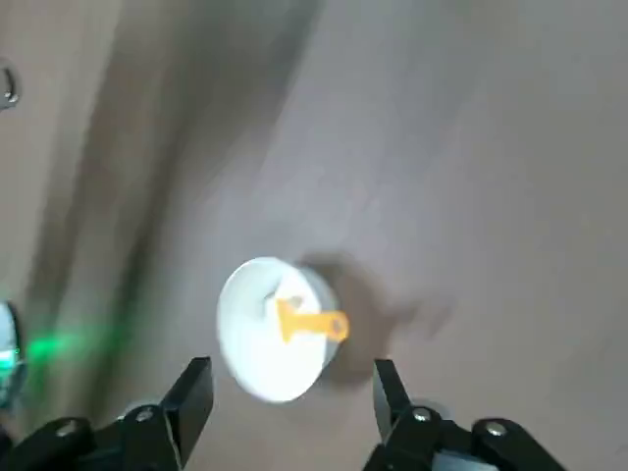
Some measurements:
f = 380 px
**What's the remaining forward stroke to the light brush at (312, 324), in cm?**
13.9 cm

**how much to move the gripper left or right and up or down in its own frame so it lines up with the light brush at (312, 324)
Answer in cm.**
right by 0.6 cm; down by 3.0 cm

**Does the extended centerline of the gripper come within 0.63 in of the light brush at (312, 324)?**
no

